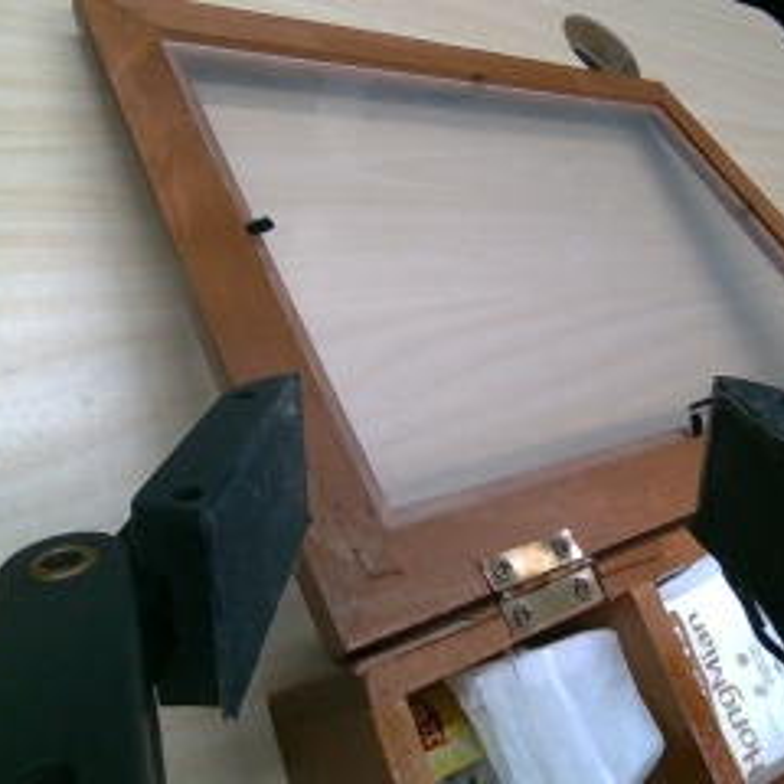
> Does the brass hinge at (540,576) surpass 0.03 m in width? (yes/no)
No
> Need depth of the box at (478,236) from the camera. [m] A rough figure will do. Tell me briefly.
Its depth is about 0.25 m.
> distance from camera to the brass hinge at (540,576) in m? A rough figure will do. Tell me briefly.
Close to 0.14 m.
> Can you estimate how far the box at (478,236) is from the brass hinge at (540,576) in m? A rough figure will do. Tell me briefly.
The distance is about 0.14 m.
